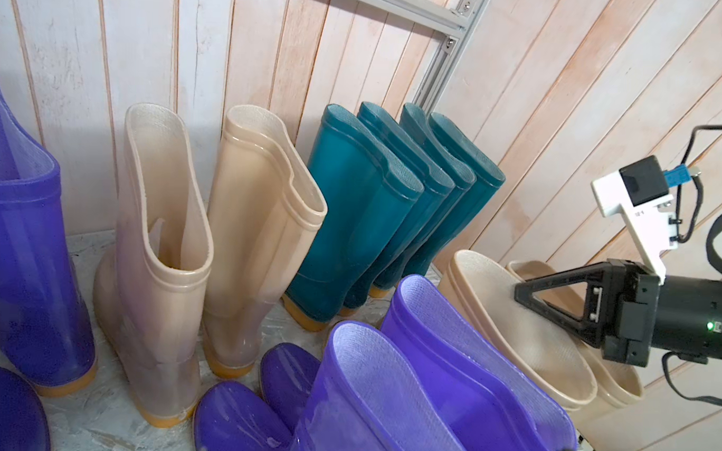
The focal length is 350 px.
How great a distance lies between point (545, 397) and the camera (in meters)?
0.23

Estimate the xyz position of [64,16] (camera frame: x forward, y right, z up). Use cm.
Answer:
(39.8, -29.7, 19.4)

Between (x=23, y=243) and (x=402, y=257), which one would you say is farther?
(x=402, y=257)

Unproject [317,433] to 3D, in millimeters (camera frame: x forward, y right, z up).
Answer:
(217, -27, -126)

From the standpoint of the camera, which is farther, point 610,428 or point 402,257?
point 610,428

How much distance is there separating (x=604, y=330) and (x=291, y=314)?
0.40 meters

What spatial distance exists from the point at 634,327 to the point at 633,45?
1.526 feet

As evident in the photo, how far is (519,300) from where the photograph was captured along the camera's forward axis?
0.32 m

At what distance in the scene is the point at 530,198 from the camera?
26.01 inches

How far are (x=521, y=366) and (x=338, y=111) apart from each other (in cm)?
32.1

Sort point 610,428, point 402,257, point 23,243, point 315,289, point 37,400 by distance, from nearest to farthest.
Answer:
point 23,243 < point 37,400 < point 315,289 < point 402,257 < point 610,428

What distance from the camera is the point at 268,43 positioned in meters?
0.53

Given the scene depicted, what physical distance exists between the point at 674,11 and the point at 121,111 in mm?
736

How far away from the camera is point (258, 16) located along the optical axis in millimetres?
504

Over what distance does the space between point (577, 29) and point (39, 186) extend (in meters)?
0.69

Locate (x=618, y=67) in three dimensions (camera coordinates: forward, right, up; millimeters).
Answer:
(540, 391, 220)

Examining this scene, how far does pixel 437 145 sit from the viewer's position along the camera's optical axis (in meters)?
0.48

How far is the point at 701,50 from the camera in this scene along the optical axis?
47.3 centimetres

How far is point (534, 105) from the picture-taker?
63.3cm

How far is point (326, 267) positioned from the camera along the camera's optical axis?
1.547 feet

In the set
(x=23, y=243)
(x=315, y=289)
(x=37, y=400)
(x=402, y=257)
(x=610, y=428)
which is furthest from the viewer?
(x=610, y=428)

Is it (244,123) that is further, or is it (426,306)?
(244,123)

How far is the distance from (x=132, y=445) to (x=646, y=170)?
517 mm
